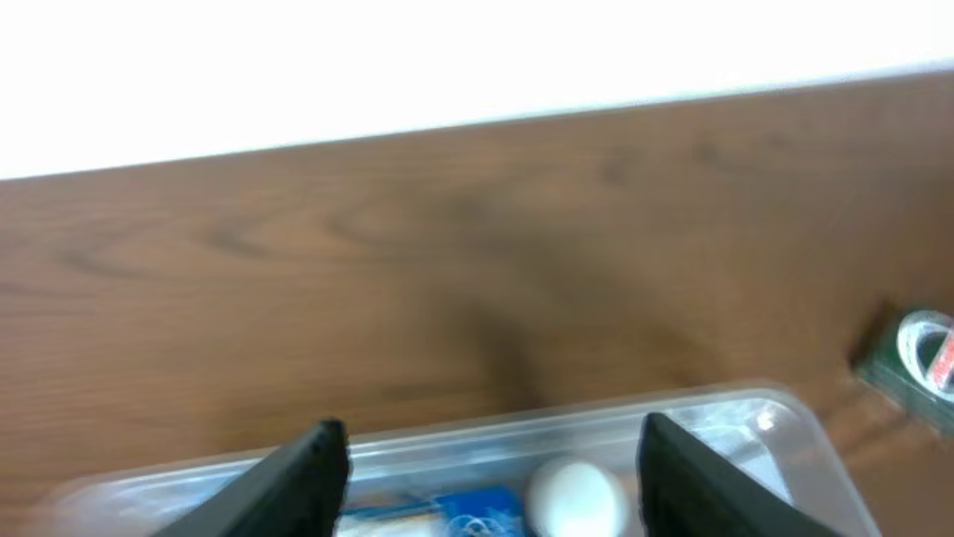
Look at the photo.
Ignoring sideways offset, the small green box at (905, 366) is ahead of the fingertips along the approach axis by 17.5cm.
To line the gripper up with the small green box at (905, 366), it needs to move 26.9cm right.
